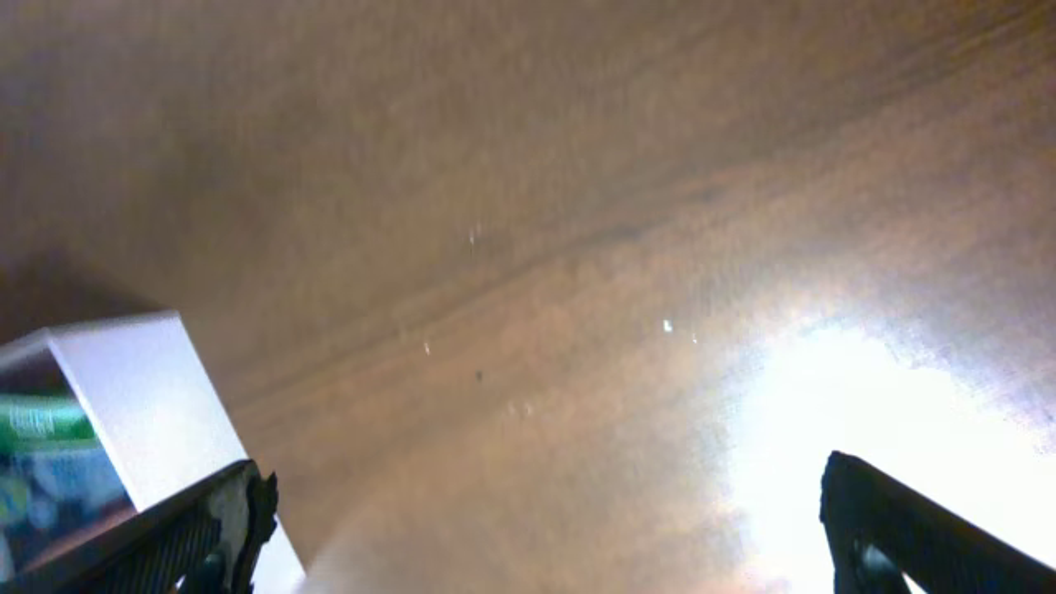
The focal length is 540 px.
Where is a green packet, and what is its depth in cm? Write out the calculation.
Location: (45, 423)
Opposite edges: (49, 396), (49, 449)
Size in the image = 449 - 396 = 53 px
Actual size ~ 2.6 cm
Depth = focal length * actual size / size in the image = 540 * 2.6 / 53 = 26.5 cm
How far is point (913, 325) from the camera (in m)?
0.333
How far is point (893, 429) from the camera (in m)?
0.338
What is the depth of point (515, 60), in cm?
32.6
